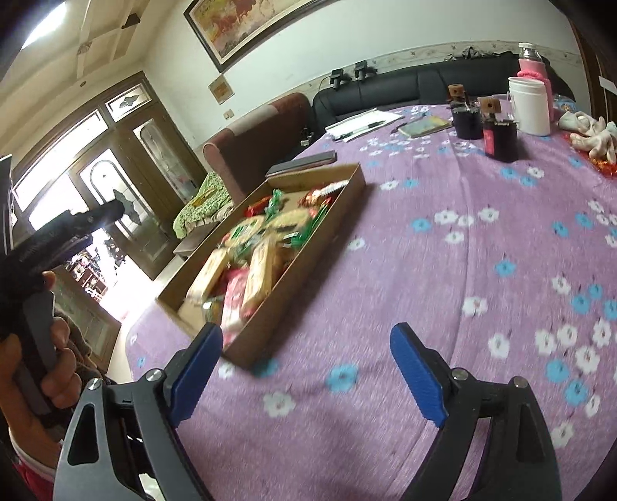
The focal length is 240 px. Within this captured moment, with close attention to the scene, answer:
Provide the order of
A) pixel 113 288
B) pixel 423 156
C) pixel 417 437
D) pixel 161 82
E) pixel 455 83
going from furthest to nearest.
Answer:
pixel 113 288
pixel 161 82
pixel 455 83
pixel 423 156
pixel 417 437

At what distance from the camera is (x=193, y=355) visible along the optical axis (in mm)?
80

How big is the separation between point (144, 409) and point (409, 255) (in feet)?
0.733

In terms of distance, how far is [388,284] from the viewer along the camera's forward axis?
199 millimetres

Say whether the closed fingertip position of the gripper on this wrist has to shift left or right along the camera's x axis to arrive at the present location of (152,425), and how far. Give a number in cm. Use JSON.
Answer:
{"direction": "left", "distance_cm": 4.5}

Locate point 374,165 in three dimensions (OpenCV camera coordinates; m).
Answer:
(0.117, -0.163, 0.377)

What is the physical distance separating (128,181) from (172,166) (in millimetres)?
698

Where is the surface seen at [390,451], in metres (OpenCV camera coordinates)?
(0.050, 0.117, 0.102)

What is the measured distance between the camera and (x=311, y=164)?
47.7 centimetres

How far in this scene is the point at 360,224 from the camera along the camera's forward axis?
0.276 metres

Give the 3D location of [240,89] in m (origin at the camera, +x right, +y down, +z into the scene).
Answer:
(-0.679, -1.719, 1.879)

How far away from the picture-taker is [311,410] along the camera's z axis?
0.475ft

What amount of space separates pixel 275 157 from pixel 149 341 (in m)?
1.492

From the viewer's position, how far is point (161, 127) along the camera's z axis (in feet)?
8.134

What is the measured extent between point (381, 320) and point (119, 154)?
3.419m

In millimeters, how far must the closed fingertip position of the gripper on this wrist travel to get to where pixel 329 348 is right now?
62

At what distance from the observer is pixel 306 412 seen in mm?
144

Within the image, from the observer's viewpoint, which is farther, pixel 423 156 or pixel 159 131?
pixel 159 131

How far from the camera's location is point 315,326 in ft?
0.657

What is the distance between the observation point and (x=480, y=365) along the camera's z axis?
0.113 metres

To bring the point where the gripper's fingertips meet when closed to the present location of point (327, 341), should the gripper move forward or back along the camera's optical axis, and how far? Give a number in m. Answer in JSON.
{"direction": "forward", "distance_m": 0.056}

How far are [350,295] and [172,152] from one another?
138.13 inches

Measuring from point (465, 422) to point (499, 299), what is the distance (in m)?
0.137

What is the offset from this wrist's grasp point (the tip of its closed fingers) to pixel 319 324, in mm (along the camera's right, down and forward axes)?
(10, 20, 71)

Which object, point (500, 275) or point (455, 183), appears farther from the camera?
point (455, 183)

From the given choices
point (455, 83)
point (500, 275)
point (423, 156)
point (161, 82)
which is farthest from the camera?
point (161, 82)

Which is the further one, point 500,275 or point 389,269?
point 389,269
